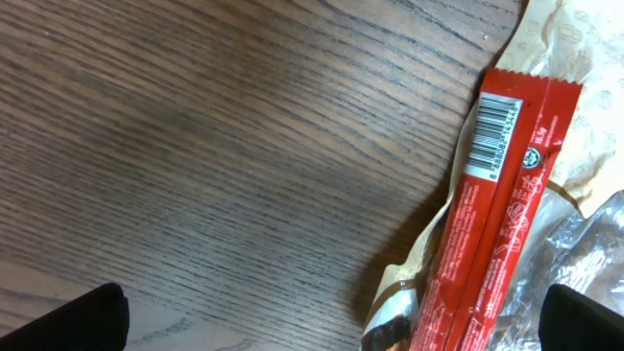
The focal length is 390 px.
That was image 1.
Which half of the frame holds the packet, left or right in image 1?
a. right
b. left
a.
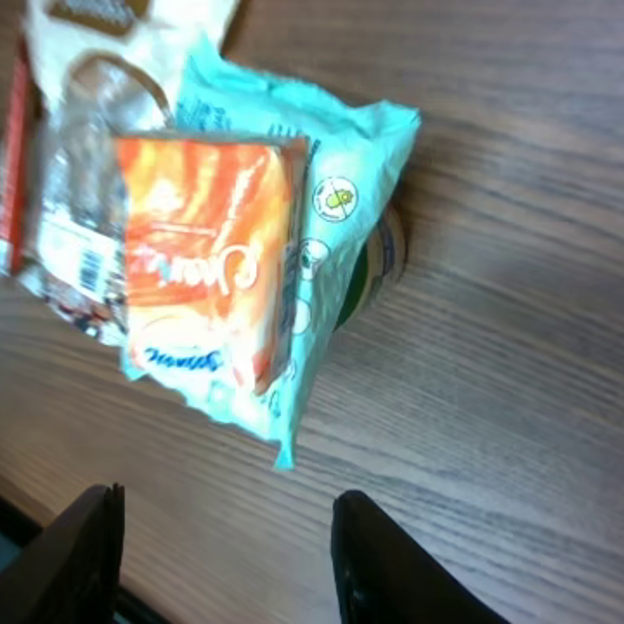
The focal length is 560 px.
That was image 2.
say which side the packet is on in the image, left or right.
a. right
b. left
b.
